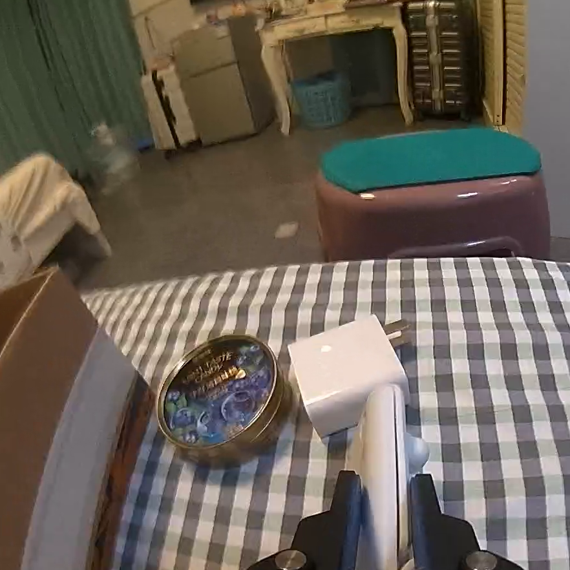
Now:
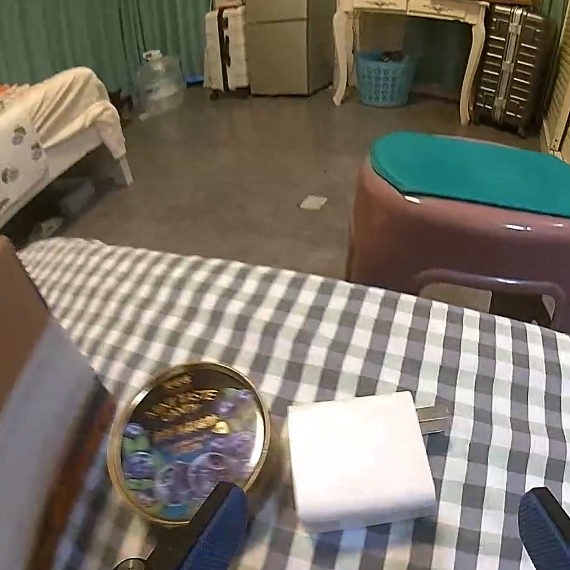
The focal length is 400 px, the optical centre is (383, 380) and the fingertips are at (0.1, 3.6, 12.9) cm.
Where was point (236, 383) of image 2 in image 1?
[247, 343]
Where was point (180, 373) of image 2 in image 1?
[204, 349]
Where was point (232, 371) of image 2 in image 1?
[243, 336]
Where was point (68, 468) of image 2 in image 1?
[122, 448]
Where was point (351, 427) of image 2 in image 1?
[335, 346]
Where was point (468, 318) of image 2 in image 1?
[418, 264]
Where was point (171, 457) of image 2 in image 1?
[206, 404]
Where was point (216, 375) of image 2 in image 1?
[231, 342]
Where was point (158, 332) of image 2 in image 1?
[177, 335]
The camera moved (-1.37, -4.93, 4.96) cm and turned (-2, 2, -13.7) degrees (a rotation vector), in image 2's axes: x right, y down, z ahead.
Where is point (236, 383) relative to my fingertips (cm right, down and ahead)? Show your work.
Same point in image 1: (247, 343)
Lens distortion: small
Without the rotation = (247, 343) rotated by (2, -2, 13.7) degrees = (245, 295)
Shift in y = 295 - 383 = -88 px
Pixels from centre = 295 - 380 = -85 px
Depth = (focal length * move down - pixels from centre * move ahead) / shift = (400 * (-4.93) - (-85) * 4.96) / (-88) = (-1972 - (-421.6)) / (-88) = -1550.4 / (-88) = 17.6 cm
Right of the camera: about -6.8 cm
Down from the camera: about 0.1 cm
From the fingertips = (right, down, depth) - fingertips = (-6.8, 0.1, 17.6) - (0.1, 3.6, 12.9) = (-6.9, -3.5, 4.7) cm
Between the fingers? no
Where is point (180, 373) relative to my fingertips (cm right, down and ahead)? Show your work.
Same point in image 1: (204, 349)
Lens distortion: too large to triangulate
Depth: about 16.8 cm
Right of the camera: about -9.4 cm
Down from the camera: about -0.3 cm
From the fingertips = (right, down, depth) - fingertips = (-9.4, -0.3, 16.8) - (0.1, 3.6, 12.9) = (-9.5, -3.9, 3.9) cm
Between the fingers? no
